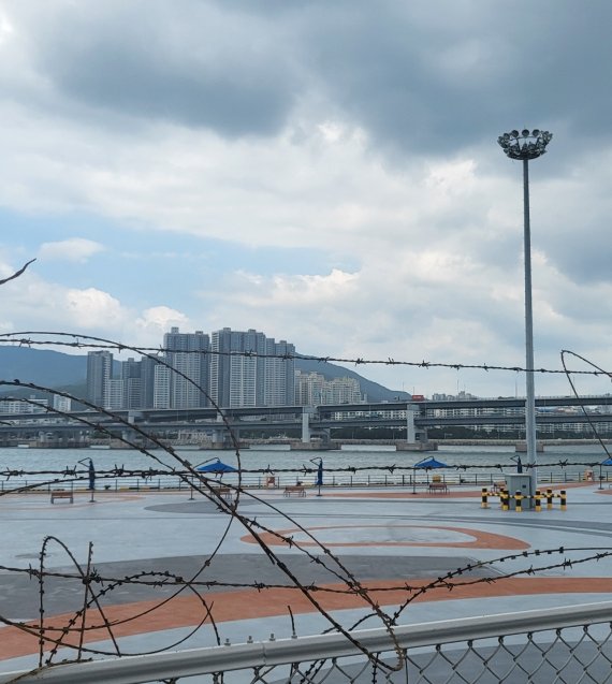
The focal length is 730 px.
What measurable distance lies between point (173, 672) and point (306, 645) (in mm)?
525

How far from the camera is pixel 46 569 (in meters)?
15.6

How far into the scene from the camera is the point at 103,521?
2389cm

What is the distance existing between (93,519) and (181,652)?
2340 cm

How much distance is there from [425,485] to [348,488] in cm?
491

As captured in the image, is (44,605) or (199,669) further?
(44,605)

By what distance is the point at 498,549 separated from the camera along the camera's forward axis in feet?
59.5

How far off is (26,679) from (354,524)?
2166 cm

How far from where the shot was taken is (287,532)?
70.3ft

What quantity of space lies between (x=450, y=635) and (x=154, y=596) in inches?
413

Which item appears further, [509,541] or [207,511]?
[207,511]

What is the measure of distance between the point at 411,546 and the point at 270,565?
4.41 metres

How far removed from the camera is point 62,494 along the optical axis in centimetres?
3030

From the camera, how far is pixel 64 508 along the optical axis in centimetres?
2831

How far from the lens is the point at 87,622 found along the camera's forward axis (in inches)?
420

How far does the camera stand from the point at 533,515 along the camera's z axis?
2575 cm

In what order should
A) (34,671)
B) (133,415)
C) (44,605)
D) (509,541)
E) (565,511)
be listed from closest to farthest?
(34,671), (44,605), (509,541), (565,511), (133,415)

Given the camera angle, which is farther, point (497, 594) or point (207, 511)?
point (207, 511)

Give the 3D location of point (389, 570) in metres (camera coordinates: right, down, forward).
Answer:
(1.74, 4.77, 15.16)

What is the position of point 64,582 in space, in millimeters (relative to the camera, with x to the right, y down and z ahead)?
(-4611, 4601, 13898)

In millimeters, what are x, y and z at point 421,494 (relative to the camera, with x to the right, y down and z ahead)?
(5819, 7686, 36625)

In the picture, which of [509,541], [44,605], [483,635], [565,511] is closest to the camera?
[483,635]

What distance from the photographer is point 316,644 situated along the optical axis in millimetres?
2846
